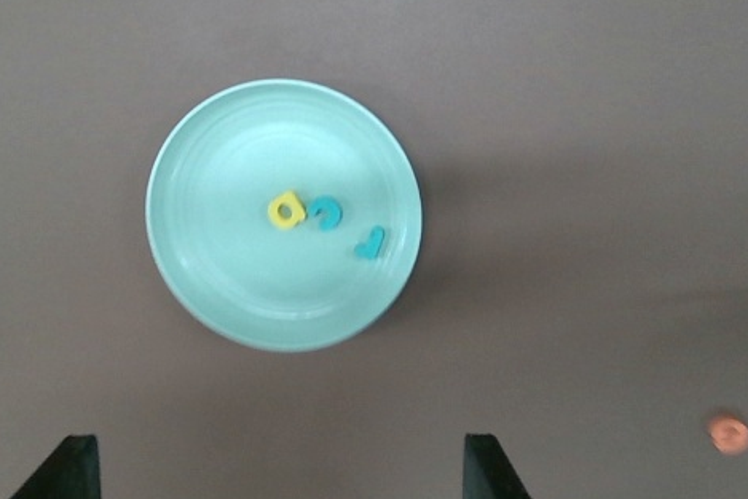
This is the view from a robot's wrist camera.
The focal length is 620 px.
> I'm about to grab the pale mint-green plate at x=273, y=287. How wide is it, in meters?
0.197 meters
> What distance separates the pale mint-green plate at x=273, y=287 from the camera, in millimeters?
472 millimeters
